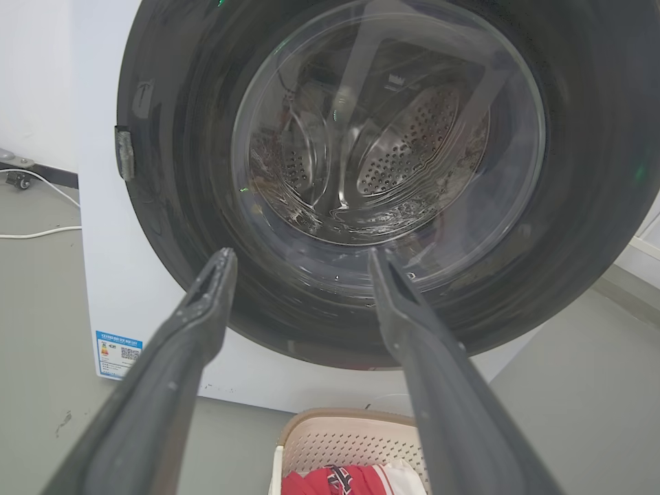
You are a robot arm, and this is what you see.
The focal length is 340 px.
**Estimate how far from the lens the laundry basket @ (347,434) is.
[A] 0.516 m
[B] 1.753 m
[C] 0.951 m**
[A] 0.516 m

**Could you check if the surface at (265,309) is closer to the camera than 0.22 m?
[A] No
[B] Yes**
[A] No

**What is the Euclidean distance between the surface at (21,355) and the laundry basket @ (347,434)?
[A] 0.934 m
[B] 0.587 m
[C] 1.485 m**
[B] 0.587 m

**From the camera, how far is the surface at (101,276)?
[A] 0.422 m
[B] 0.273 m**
[A] 0.422 m

